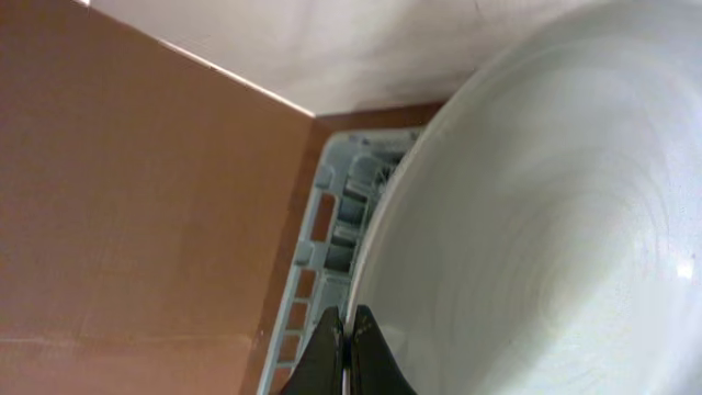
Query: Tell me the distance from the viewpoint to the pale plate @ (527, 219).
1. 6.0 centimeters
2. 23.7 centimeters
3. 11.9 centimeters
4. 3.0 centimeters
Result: 3
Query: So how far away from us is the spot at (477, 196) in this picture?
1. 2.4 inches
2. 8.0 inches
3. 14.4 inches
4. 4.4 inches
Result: 4
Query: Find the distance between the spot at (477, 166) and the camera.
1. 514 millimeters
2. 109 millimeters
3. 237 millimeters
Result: 2
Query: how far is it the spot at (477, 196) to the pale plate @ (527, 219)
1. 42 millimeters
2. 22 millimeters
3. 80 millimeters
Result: 2
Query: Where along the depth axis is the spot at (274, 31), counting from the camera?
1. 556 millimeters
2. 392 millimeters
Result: 2
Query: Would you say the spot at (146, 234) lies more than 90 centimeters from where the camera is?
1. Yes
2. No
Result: 2
